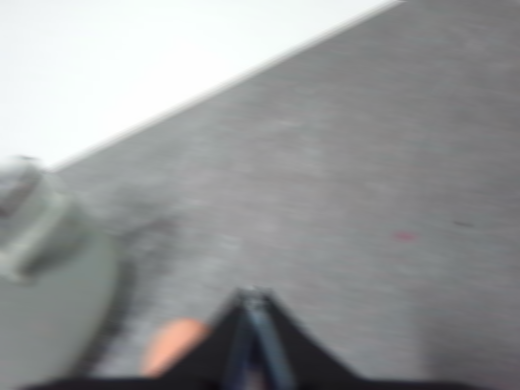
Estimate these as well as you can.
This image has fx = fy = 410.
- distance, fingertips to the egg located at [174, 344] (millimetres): 88
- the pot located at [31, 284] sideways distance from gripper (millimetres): left by 158
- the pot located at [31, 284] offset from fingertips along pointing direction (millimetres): 145
